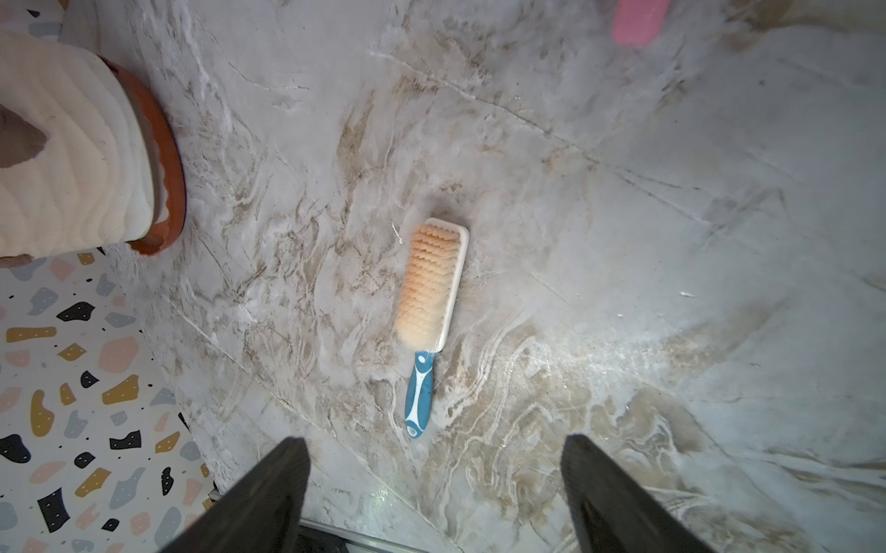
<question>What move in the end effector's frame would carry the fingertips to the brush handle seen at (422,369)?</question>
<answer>left by 0.013 m, then down by 0.090 m, then forward by 0.131 m</answer>
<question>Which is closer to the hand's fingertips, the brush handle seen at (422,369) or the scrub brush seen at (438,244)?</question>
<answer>the scrub brush</answer>
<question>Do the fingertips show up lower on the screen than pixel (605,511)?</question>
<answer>no</answer>
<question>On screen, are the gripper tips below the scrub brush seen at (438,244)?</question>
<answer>yes</answer>
